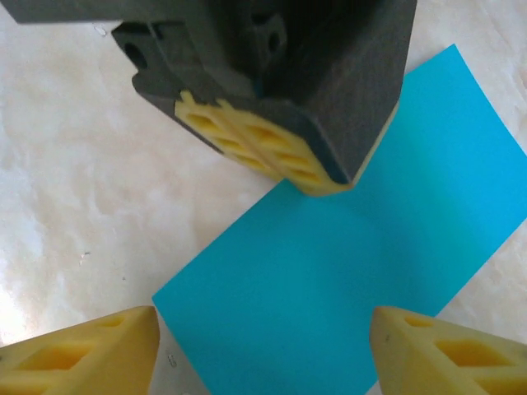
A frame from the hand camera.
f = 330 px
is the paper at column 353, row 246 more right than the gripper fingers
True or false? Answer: true
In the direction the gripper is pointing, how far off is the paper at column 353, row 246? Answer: 2.1 in
